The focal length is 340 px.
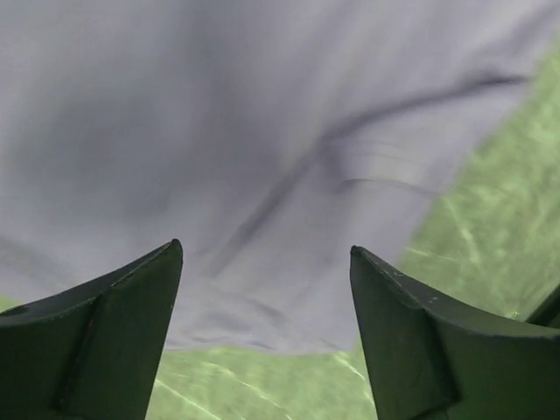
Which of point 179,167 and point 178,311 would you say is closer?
point 179,167

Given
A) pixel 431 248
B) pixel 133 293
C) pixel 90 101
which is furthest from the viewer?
pixel 431 248

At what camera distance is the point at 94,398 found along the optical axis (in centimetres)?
8.1

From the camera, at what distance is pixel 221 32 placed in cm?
15.4

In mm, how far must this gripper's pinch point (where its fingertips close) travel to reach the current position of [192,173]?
61

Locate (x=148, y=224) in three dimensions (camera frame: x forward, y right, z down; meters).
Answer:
(0.182, -0.069, 0.006)

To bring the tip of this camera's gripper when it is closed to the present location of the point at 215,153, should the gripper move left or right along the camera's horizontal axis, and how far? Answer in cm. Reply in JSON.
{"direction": "left", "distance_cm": 2.7}

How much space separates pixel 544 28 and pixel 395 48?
100 millimetres

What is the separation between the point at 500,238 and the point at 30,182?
0.315 m

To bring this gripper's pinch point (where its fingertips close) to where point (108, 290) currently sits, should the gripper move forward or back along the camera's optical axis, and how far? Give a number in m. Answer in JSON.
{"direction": "back", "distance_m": 0.059}

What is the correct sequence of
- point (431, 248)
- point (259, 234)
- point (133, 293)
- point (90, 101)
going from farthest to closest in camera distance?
point (431, 248) > point (259, 234) > point (90, 101) > point (133, 293)

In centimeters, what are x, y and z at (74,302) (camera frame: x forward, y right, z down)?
(8.2, -4.9, 2.2)

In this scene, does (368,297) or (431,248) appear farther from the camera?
(431,248)

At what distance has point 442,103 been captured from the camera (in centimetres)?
20.3

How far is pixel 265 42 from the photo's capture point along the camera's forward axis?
6.35 inches

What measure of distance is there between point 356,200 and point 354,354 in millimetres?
139

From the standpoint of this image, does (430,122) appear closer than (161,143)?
No

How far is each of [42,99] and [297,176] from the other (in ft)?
0.414

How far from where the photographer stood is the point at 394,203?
0.223 meters

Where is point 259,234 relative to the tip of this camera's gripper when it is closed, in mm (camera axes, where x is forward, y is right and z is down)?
(54, -6, -5)

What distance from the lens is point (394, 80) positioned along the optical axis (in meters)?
0.188

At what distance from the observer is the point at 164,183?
0.574ft

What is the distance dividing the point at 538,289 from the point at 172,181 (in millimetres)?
339

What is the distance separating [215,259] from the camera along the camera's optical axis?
7.96 inches

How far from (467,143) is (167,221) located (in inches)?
7.59

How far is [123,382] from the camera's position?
9.5cm

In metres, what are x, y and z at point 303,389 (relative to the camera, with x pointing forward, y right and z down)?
(0.276, 0.020, 0.144)
